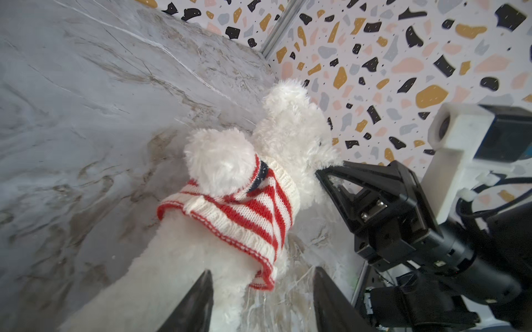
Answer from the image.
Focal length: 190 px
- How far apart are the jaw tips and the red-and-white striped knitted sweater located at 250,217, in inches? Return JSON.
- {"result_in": 2}
